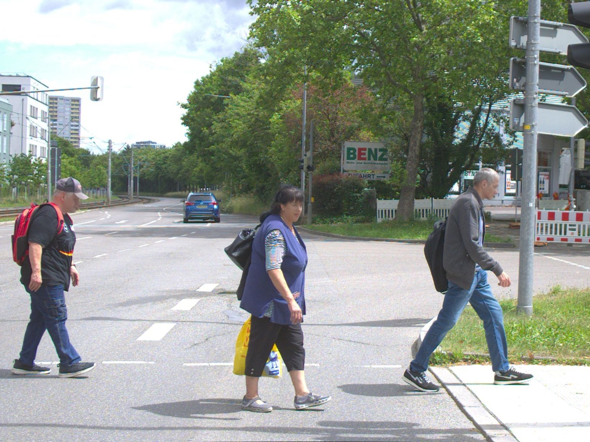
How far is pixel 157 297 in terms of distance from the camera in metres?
17.5

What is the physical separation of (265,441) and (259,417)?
0.85 meters

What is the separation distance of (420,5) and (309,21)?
7.19 m

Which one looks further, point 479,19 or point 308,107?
point 308,107

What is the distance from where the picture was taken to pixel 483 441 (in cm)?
785

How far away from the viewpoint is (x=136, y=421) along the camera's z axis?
28.1 feet

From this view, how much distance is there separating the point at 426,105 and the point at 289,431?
39.2m

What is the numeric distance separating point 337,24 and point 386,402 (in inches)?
1353

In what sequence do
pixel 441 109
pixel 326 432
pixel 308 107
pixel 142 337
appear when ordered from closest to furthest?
1. pixel 326 432
2. pixel 142 337
3. pixel 441 109
4. pixel 308 107

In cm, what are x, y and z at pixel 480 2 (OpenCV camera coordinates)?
(568, -665, 3866)

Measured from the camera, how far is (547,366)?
1092cm

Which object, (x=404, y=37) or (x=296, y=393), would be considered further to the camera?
(x=404, y=37)

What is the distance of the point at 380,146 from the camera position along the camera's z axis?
181ft

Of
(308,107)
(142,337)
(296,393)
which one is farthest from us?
(308,107)

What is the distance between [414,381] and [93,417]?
249cm

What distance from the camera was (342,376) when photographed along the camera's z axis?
1065 cm

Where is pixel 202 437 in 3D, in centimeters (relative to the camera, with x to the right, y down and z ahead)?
(-58, 135, 794)

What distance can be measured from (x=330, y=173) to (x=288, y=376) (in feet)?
153

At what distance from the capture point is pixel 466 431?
8223mm

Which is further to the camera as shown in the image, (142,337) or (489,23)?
(489,23)

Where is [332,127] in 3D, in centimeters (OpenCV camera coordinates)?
(176, -442, 5979)

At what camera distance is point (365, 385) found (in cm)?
1023

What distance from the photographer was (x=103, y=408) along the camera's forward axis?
8959 millimetres
